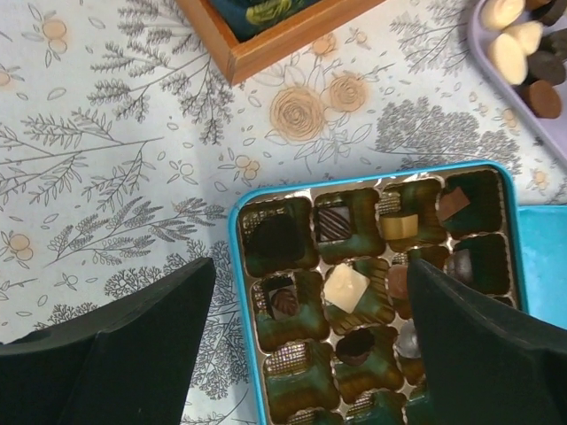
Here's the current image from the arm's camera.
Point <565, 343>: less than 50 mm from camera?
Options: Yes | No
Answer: No
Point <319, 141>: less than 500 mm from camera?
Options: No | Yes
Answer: Yes
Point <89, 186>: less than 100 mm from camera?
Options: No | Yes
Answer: No
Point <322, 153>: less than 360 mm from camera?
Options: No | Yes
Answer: Yes
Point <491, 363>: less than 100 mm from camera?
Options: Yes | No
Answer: Yes
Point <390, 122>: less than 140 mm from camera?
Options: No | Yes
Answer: No
